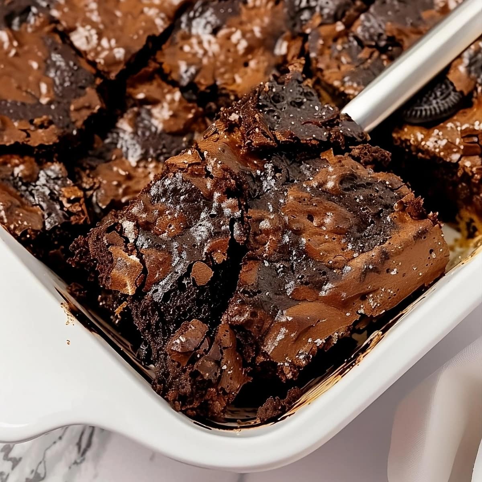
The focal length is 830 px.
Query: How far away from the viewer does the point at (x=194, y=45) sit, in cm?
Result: 38.0 centimeters
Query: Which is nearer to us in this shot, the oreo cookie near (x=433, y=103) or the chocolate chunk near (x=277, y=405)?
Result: the chocolate chunk
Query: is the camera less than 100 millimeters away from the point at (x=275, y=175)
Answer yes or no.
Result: no
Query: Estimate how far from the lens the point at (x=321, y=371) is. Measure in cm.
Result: 32.3 centimeters
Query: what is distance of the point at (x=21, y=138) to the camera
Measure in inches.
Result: 14.1 inches
